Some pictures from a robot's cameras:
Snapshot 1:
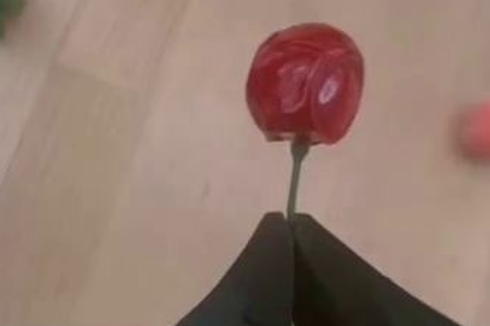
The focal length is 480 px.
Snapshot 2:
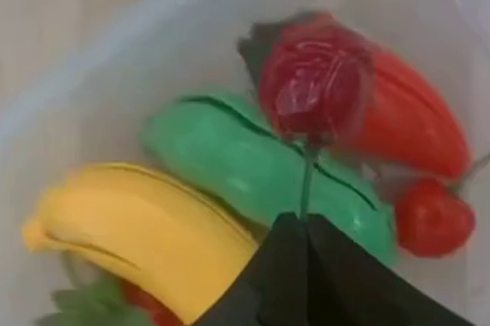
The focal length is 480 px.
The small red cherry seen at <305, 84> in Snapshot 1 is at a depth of 9cm.
